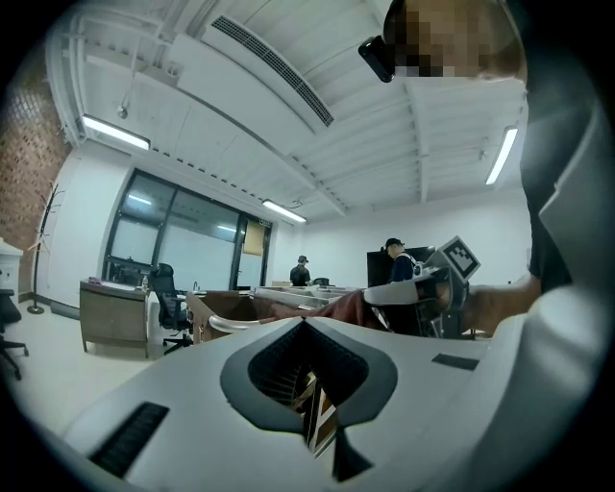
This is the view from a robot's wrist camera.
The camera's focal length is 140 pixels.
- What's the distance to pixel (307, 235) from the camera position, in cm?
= 442.3
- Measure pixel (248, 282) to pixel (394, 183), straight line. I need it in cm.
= 405.5
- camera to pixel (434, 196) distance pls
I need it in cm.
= 260.5
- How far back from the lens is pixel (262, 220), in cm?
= 408.1
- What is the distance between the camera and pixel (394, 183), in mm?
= 2541
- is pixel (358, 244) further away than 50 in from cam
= Yes.
